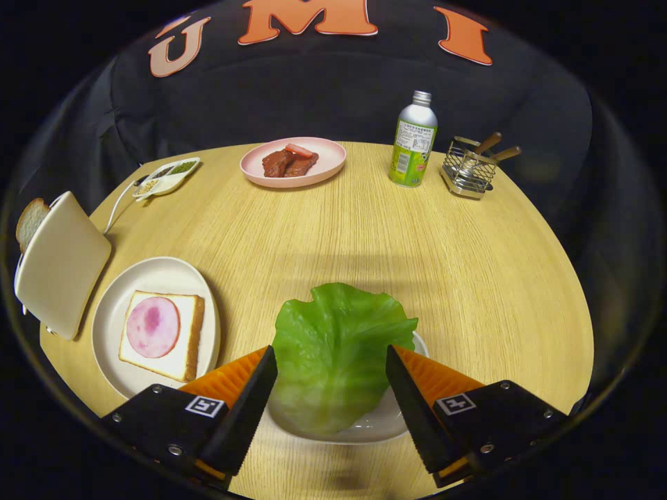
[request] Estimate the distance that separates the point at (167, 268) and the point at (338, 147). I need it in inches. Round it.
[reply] 15 in
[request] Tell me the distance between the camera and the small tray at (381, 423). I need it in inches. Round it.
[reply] 5 in
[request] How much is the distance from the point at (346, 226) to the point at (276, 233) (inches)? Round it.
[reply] 4 in
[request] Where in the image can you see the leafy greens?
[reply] (333, 347)
